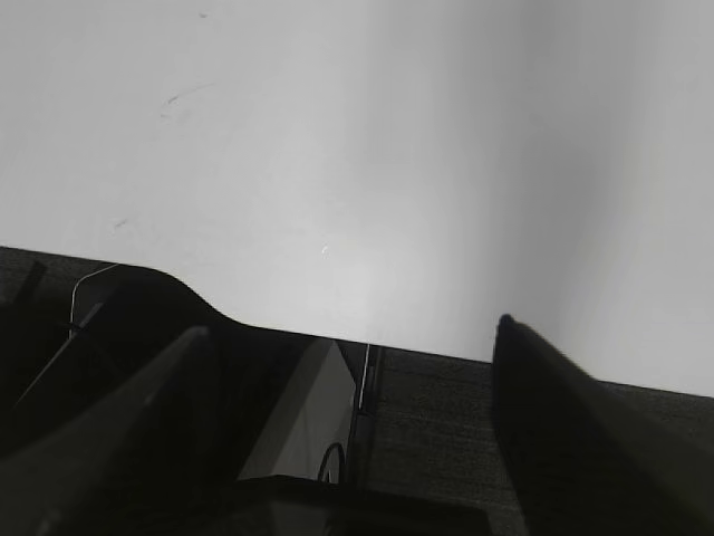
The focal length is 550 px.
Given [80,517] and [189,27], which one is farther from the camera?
[189,27]

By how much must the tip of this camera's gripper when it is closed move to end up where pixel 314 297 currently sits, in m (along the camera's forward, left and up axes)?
(0.185, 0.024, -0.002)

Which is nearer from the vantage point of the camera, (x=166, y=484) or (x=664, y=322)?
(x=166, y=484)

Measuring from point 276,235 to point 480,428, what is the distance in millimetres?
993

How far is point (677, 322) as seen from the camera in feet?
0.951

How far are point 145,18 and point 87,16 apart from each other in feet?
0.106

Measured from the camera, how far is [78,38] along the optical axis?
299 millimetres

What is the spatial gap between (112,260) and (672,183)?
0.305 m

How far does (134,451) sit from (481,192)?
24.0 cm

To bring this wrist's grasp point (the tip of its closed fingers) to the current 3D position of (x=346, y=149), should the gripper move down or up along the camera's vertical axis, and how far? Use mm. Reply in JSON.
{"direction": "up", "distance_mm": 78}

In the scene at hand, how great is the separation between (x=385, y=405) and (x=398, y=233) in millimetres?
950

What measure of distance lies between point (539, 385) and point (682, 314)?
0.237m

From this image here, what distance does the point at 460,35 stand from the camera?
0.922ft

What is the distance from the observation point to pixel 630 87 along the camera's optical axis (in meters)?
0.277

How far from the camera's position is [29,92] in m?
0.305

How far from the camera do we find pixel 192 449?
0.342 ft

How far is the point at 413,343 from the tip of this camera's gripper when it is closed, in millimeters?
187

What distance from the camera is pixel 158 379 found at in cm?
9.3

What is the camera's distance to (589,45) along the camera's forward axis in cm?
27.6

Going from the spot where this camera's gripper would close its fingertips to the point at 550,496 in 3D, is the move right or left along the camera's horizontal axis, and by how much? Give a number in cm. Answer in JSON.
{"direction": "right", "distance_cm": 3.3}

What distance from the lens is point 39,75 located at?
0.995ft

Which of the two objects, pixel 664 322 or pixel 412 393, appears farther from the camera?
pixel 412 393

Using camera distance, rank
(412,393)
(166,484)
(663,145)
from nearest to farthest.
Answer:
(166,484) → (663,145) → (412,393)

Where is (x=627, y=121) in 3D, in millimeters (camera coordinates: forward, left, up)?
(279, -136, 64)

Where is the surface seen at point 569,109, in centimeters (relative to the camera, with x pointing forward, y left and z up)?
(28.1, -10.7, 7.0)

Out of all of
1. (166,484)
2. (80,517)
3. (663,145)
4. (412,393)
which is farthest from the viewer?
(412,393)

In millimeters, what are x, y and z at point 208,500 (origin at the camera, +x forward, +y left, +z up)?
(317, 87, -145)
